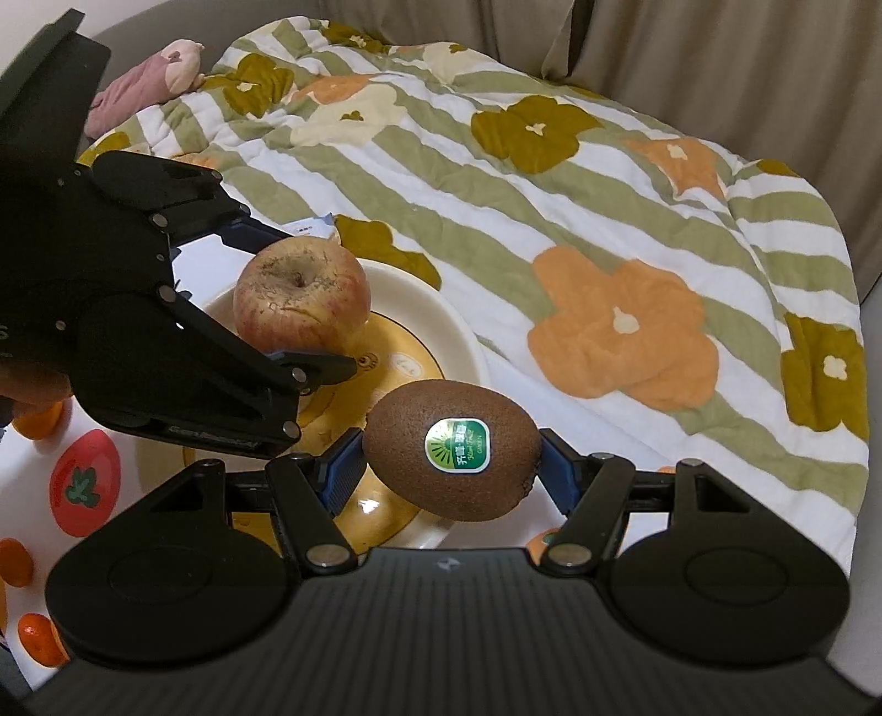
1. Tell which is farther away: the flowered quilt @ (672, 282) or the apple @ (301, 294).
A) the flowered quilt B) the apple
A
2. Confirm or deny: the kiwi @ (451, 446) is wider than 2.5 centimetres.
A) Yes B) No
A
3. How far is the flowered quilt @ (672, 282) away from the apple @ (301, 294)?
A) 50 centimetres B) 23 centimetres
A
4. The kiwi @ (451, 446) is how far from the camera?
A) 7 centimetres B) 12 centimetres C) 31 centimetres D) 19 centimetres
B
